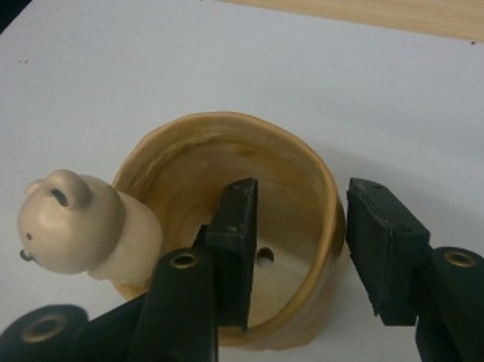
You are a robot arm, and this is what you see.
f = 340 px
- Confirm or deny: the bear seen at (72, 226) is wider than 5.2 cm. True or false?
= False
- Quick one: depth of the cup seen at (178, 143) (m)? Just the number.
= 0.094
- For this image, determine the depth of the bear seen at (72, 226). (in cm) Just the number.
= 7.8
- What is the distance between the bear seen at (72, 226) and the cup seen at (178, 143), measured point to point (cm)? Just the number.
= 3.3
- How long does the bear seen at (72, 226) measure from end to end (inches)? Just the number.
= 1.4
